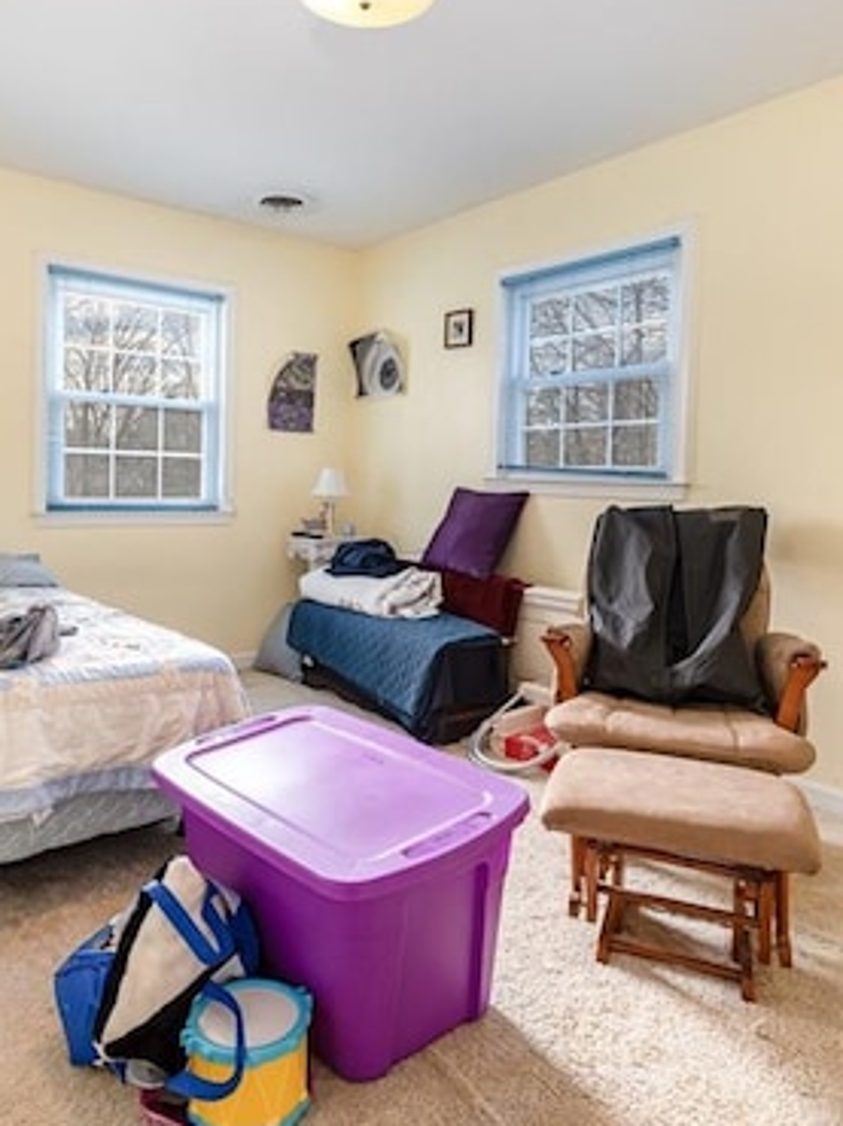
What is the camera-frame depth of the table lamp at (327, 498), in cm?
450.8
